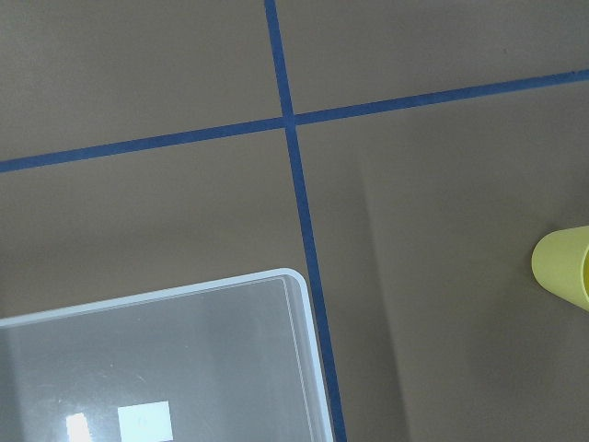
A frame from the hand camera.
Question: the depth at the cup located at (566, 267) in cm? A rough figure will do.
Answer: 33 centimeters.

Question: Estimate the distance from the camera to pixel (210, 63). Measure in cm. A rough figure will do.
Answer: 38 centimeters.

Question: How far is pixel (241, 321) from where the picture was taken in cm? A rough figure will do.
Answer: 38 centimeters.

